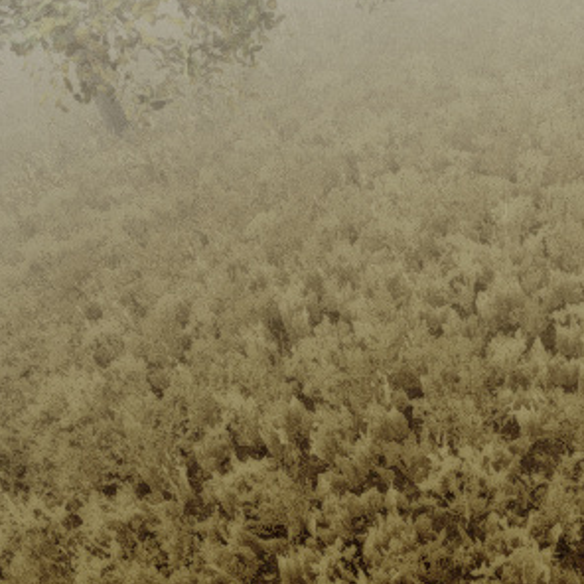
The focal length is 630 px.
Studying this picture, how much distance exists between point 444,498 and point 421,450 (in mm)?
424

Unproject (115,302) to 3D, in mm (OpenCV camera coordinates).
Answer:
(-2077, 201, 8315)

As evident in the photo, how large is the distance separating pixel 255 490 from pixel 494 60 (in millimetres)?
8780

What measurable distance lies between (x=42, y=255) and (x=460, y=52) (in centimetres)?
812

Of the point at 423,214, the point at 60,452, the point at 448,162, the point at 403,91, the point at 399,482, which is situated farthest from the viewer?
the point at 403,91

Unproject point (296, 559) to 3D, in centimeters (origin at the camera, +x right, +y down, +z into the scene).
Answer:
(4, 185, 421)

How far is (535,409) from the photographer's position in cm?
486

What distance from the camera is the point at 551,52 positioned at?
413 inches

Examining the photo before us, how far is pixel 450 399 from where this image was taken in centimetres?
461

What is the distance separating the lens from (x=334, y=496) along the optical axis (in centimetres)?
453

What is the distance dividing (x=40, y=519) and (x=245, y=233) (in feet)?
14.6

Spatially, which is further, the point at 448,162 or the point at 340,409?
the point at 448,162

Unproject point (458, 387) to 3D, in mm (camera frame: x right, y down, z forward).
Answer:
(1363, 779, 4916)

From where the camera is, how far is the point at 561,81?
376 inches

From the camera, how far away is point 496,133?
9.41 m

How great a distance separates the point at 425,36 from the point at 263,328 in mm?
9342

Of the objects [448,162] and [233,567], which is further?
[448,162]

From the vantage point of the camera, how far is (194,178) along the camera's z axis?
33.1ft

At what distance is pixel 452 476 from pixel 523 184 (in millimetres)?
4462

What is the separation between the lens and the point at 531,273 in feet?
21.4

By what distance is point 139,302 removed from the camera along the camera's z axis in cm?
840

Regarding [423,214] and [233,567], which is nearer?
[233,567]

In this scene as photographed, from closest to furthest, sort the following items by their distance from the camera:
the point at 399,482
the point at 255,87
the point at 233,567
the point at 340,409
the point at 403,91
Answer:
the point at 233,567
the point at 399,482
the point at 340,409
the point at 403,91
the point at 255,87
